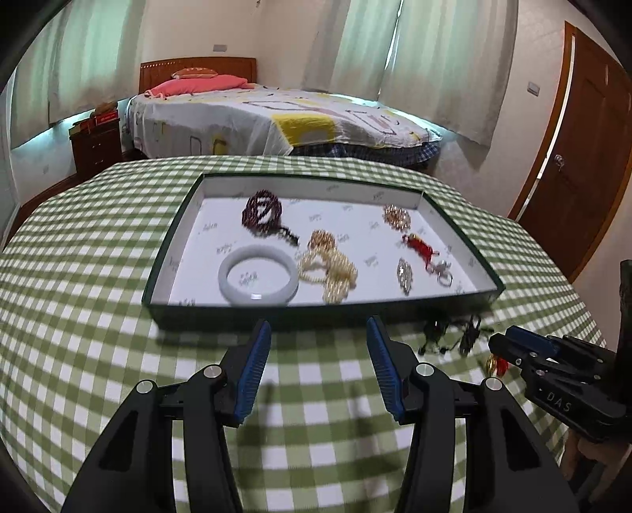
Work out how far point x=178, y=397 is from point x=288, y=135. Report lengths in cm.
60.3cm.
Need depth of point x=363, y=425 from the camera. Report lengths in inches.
5.2in.
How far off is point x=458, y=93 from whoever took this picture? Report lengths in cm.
112.0cm.
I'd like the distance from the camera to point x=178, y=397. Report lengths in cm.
6.5cm.
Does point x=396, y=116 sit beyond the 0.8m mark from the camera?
Yes.
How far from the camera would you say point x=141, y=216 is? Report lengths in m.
0.249m.
